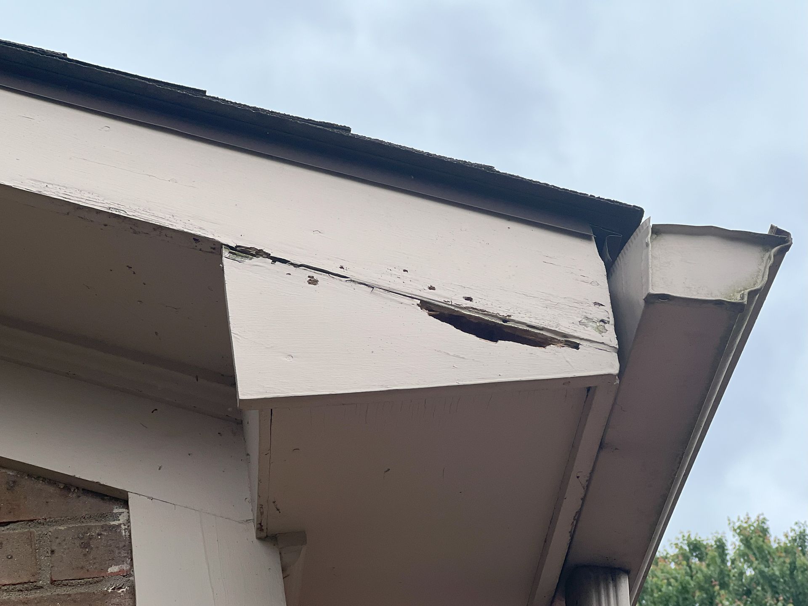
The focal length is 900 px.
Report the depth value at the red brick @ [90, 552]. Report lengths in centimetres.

Approx. 106.4 centimeters

